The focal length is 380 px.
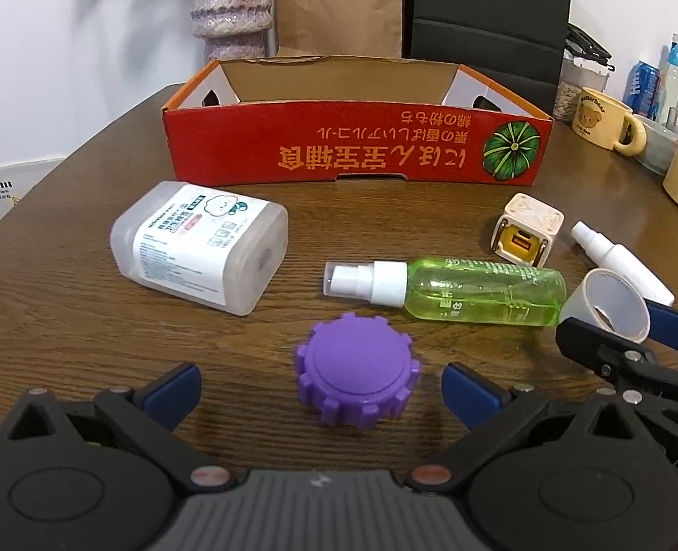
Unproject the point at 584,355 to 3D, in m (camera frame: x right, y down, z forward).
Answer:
(0.109, 0.035, 0.140)

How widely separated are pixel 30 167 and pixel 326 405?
3.510 feet

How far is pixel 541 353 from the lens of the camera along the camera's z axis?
18.2 cm

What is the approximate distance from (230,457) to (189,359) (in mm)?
56

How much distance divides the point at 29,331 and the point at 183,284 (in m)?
0.115

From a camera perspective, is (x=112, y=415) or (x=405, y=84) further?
(x=405, y=84)

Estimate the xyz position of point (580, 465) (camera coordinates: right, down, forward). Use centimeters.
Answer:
(4.7, 3.6, 5.5)

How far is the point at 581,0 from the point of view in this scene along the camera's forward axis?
1.508 feet

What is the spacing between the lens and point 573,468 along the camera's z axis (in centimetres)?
5.5

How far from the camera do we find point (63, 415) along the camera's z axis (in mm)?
67

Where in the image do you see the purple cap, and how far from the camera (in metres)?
(358, 378), 0.147 metres

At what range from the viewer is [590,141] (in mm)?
477

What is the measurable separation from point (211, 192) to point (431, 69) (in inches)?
15.29

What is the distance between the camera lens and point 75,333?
175 mm

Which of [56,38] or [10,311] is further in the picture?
[56,38]

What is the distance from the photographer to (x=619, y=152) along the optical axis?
456 mm

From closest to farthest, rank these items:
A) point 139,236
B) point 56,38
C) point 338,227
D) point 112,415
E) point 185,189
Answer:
point 112,415 < point 139,236 < point 185,189 < point 338,227 < point 56,38

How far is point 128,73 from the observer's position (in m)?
0.609
